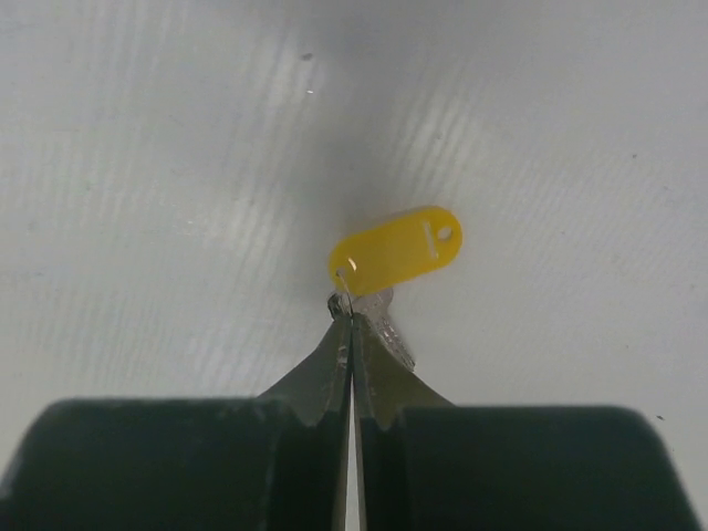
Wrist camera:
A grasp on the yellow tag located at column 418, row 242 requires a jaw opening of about 1 inch.
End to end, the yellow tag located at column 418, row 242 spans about 2 inches.
